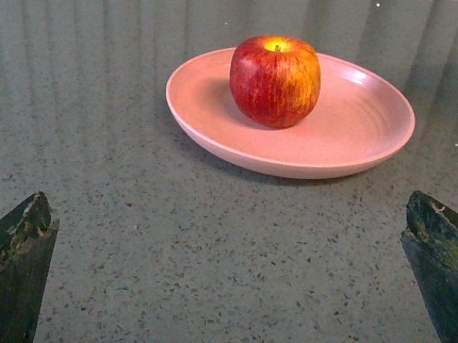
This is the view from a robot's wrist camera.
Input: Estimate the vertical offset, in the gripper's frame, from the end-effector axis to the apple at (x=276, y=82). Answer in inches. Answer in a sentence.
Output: The TCP, moving up or down in the gripper's own frame to center on the apple at (x=276, y=82), needs to go 2.7 inches down.
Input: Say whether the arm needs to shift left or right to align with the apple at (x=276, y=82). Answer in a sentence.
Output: The side of the gripper that the apple at (x=276, y=82) is on is the right.
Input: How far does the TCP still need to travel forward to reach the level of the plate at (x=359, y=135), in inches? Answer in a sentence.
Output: The fingertips would draw level with the plate at (x=359, y=135) after a forward move of 7.8 inches.
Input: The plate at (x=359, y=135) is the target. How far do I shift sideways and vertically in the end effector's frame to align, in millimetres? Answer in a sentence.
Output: In the end effector's frame, pointing the fingers straight at the plate at (x=359, y=135) calls for a shift of 129 millimetres right and 115 millimetres down.
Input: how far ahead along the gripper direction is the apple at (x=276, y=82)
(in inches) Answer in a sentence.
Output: In the pointing direction, the distance still to close between the jaws and the apple at (x=276, y=82) is 7.9 inches.
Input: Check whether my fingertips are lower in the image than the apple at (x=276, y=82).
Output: Yes.
